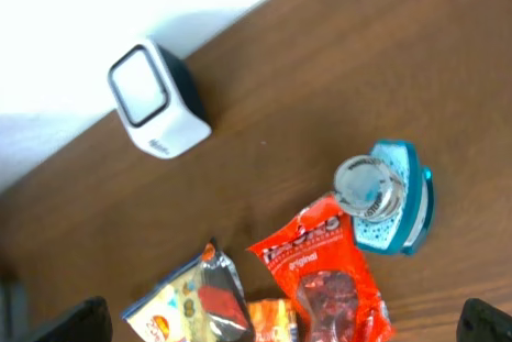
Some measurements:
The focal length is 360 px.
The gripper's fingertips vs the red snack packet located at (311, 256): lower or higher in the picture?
In the picture, the gripper's fingertips appear lower than the red snack packet located at (311, 256).
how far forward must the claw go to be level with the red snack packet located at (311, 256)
About 8.0in along the axis.
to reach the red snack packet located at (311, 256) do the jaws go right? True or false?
True.
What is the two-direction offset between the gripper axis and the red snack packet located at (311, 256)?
Shift 1.0in to the right and 4.9in down.
